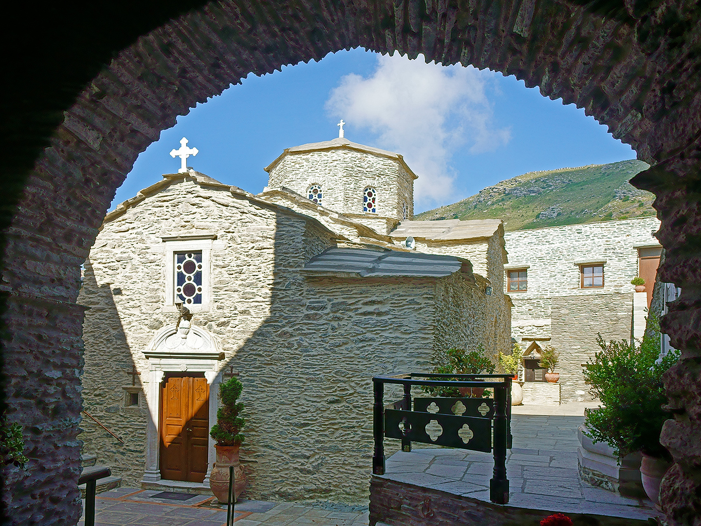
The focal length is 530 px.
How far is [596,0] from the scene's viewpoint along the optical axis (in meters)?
2.34

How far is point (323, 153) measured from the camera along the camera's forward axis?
18.0 meters

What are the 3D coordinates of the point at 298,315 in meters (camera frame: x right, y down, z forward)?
(-0.97, 0.97, 9.77)

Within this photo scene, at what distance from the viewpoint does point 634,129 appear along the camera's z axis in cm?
261

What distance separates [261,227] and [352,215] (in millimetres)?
7401

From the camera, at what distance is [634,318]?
18473 mm

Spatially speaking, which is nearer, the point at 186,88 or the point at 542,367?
the point at 186,88

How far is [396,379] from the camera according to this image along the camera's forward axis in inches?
181

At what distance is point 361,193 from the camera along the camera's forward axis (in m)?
18.1

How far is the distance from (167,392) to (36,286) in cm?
782

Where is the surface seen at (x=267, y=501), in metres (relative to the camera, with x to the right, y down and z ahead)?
(-1.51, 4.31, 9.53)

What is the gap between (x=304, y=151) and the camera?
59.6 feet

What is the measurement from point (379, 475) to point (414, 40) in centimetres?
343

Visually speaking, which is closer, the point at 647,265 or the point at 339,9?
the point at 339,9

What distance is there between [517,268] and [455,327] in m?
15.6

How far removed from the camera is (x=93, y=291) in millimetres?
11034

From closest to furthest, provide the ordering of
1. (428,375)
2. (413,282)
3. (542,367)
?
(428,375) → (413,282) → (542,367)

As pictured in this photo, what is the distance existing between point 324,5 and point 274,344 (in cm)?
741

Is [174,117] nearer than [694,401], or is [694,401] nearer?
[694,401]

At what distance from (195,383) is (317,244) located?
3.67 meters

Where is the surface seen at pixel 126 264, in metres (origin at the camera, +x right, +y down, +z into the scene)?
(-4.65, 0.03, 10.95)

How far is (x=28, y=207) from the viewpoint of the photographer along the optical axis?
3.24 m

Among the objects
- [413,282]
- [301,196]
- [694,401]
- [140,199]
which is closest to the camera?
[694,401]
